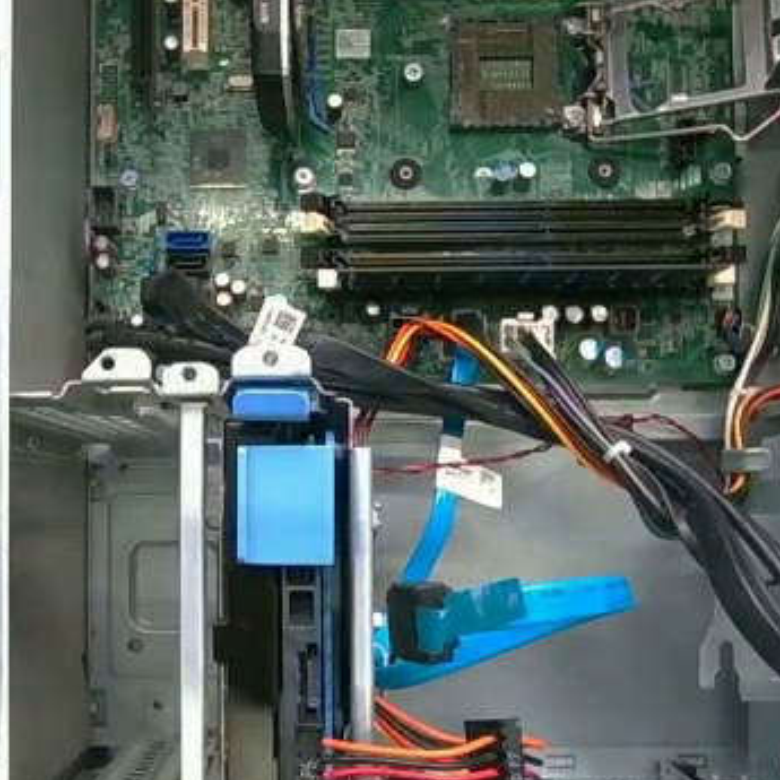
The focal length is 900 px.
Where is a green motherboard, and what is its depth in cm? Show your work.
Pixel: (437, 78)
Opposite edges: (93, 158), (735, 158)
Size in pixels = 735 - 93 = 642 px
True size ≈ 24.2 cm
Distance from the camera = focal length * true size / size in pixels = 900 * 24.2 / 642 = 33.9 cm
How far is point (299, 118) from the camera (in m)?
0.330
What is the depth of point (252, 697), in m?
0.200
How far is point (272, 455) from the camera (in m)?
0.196
